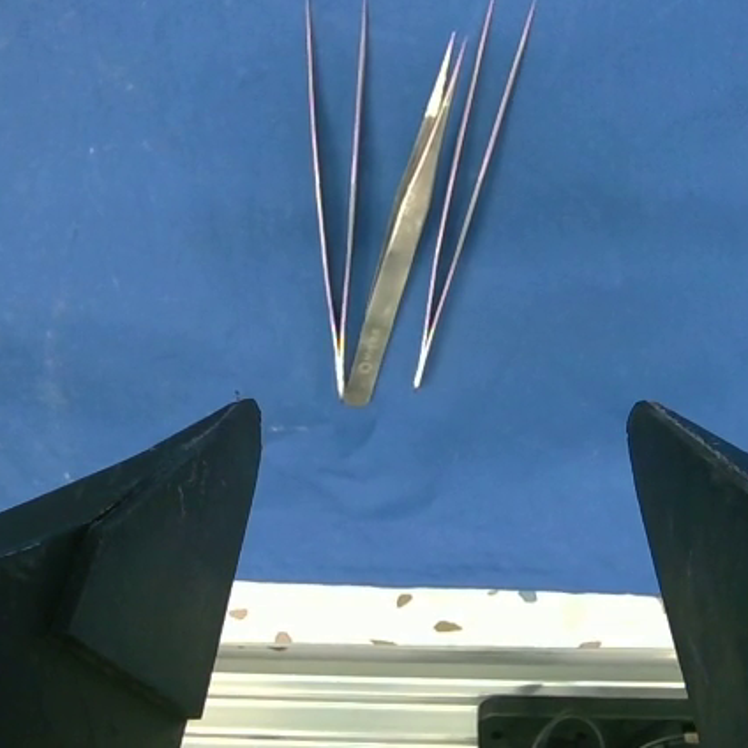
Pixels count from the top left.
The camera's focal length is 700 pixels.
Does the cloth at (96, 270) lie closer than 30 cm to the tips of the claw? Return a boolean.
true
